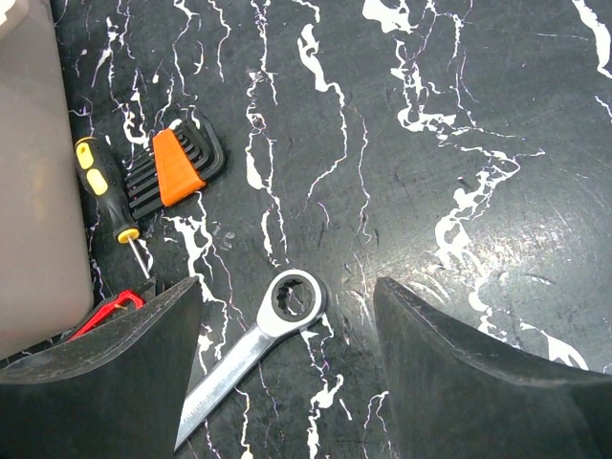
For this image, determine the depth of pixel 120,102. 0.319 m
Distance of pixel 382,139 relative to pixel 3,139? 0.224 m
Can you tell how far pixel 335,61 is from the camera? 0.262 m
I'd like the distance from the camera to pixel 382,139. 0.241 m
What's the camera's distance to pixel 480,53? 0.232 m
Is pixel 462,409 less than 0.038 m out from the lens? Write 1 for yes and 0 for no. 0
